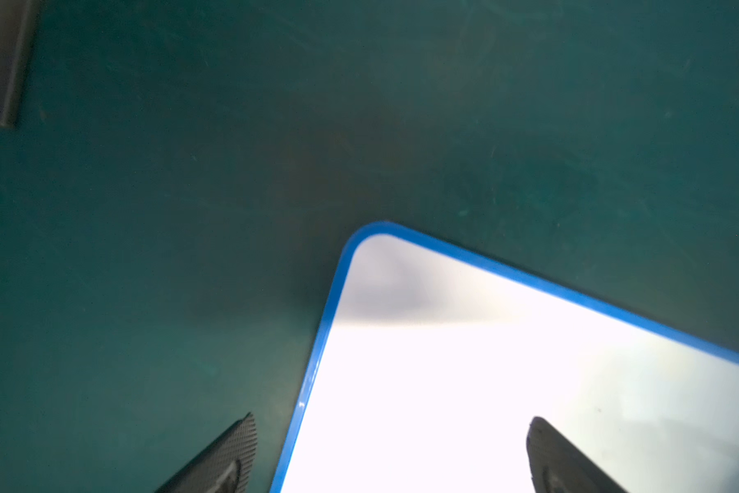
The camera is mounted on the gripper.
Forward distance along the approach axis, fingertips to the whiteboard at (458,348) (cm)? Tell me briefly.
About 4.9 cm along the axis.
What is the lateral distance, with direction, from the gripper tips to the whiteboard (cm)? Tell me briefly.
Approximately 3.6 cm right.
